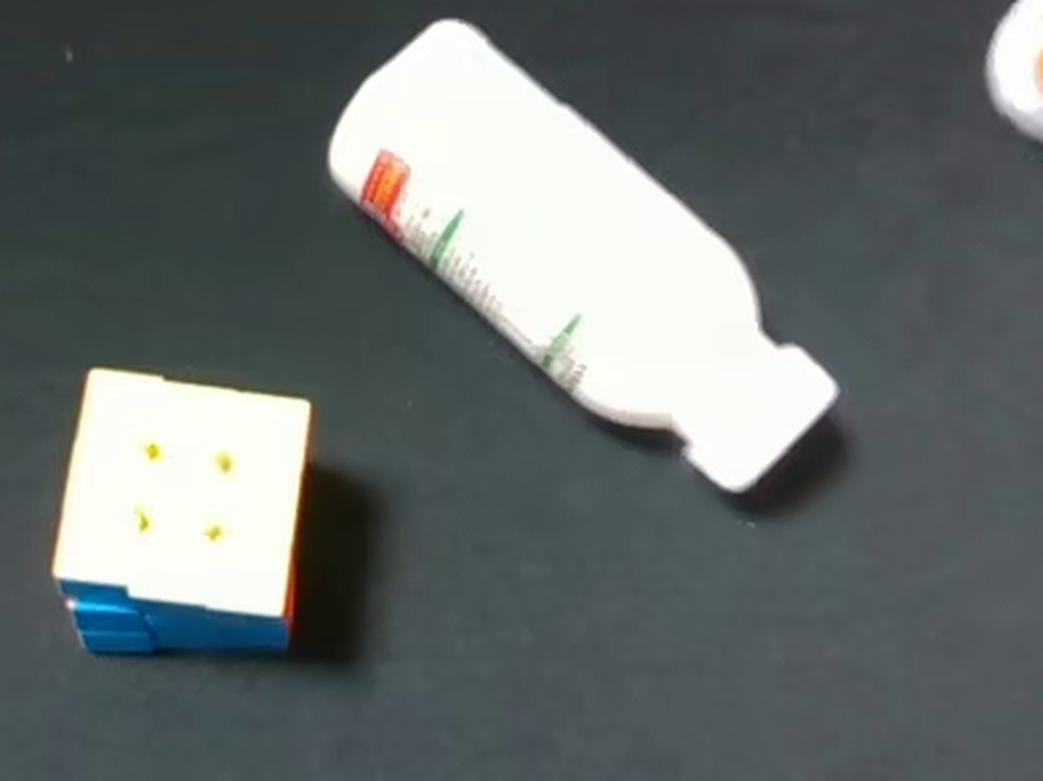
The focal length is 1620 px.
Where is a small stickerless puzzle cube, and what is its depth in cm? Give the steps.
Location: (185, 486)
Opposite edges: (61, 507), (298, 529)
Apparent span = √((298 - 61)² + (529 - 507)²) = 238 px
Actual span ≈ 5.7 cm
Distance = focal length · actual span / apparent span = 1620 · 5.7 / 238 = 38.8 cm
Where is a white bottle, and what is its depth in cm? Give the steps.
Location: (481, 171)
Opposite edges: (374, 75), (791, 445)
Apparent span = √((791 - 374)² + (445 - 75)²) = 557 px
Actual span ≈ 14.8 cm
Distance = focal length · actual span / apparent span = 1620 · 14.8 / 557 = 43.0 cm
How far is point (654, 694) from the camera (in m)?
0.44
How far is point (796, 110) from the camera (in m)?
0.50
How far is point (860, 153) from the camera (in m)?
0.49
